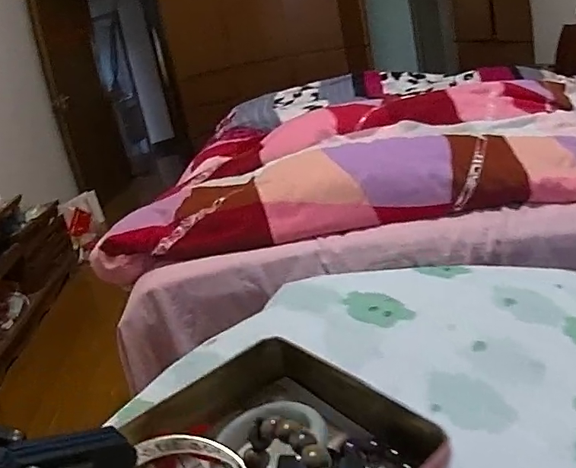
What's the camera depth reading for point (4, 415)? Answer in a sentence.
=> The estimated depth of point (4, 415) from the camera is 4 ft.
Work out how far point (554, 198) is from point (472, 62). Answer in a sentence.
=> The distance separating point (554, 198) and point (472, 62) is roughly 8 ft.
dist point (72, 106) to point (4, 415)? Answer in a sentence.
=> Point (4, 415) lies at a distance from point (72, 106) of about 8 ft.
What's the distance to point (554, 198) from the camera position? Answer in a sentence.
=> Point (554, 198) has a depth from the camera of 3 ft.
Depth estimate for point (72, 106), please. Answer in a sentence.
=> In this image, the depth of point (72, 106) is roughly 10 ft.
